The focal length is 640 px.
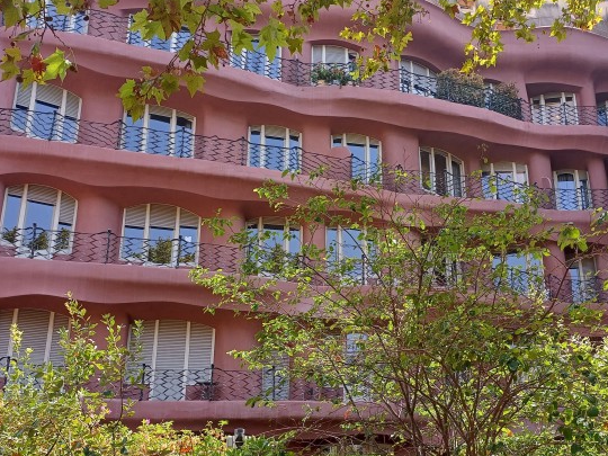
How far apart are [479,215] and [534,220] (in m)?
0.62

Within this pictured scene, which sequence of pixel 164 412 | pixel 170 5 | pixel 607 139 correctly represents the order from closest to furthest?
pixel 170 5
pixel 164 412
pixel 607 139

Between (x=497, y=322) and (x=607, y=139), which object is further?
(x=607, y=139)

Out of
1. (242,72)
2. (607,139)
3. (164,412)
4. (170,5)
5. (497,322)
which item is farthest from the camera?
(607,139)

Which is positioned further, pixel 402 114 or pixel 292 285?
pixel 402 114

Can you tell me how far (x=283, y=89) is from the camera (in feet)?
61.4

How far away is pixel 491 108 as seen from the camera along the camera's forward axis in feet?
70.5

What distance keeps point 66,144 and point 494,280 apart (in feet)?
41.3

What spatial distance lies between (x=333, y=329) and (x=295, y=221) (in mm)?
1289

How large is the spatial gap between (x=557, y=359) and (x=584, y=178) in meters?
19.3

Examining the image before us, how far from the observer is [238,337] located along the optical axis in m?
16.4

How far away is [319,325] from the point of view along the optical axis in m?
6.63

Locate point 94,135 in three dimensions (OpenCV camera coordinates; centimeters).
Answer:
(-533, -234, 1700)

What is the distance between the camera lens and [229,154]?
1796 cm

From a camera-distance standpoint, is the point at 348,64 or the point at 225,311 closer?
the point at 225,311

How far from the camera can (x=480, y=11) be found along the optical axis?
8.32 m

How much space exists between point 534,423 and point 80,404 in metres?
4.92

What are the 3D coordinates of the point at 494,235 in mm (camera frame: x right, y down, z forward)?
(1819, 74, 5965)

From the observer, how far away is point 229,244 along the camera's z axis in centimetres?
1709

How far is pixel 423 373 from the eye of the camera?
5.74 metres

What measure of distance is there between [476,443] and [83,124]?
1434 cm

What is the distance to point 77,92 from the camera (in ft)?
58.2

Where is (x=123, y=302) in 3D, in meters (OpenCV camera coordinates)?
(-4.25, 1.77, 15.51)
